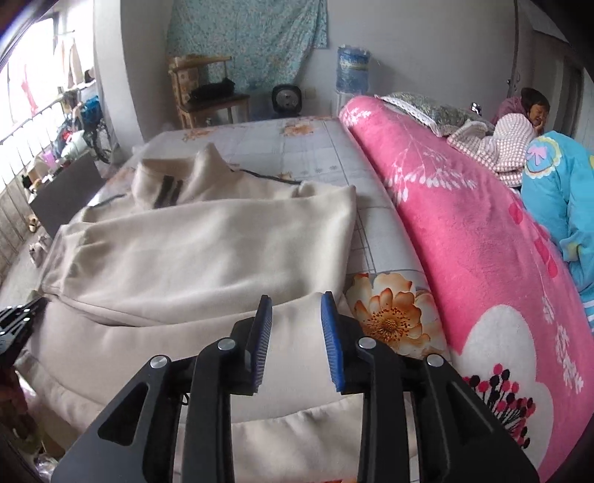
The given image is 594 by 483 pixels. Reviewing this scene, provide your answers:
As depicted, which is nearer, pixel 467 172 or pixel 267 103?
pixel 467 172

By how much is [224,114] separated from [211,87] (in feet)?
1.732

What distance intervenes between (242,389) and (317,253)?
0.540ft

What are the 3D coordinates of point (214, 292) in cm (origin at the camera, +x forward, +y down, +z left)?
(18.5, 4.0, 6.9)

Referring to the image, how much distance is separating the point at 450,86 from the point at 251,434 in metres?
2.563

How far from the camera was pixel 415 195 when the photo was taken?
294 mm

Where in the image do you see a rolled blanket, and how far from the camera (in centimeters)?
[464,241], 21.3 centimeters

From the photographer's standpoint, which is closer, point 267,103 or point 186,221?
point 186,221

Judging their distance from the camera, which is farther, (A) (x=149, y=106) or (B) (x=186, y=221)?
(A) (x=149, y=106)

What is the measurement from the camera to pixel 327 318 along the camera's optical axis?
0.102m

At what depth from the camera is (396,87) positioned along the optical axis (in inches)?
59.43

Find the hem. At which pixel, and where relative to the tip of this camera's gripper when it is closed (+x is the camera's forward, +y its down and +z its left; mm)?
(297, 315), offset (40, 17, -1)

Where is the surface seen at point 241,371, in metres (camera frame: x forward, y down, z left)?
(0.068, 0.043, 0.018)

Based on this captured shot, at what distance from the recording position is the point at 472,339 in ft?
0.486

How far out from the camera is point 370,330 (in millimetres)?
177

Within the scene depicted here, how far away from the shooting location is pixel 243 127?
0.553 meters

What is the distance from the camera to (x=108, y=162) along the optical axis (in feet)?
4.681

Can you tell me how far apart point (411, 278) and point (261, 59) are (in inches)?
78.52

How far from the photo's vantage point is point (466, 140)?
16.47 inches

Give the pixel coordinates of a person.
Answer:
[537, 114]
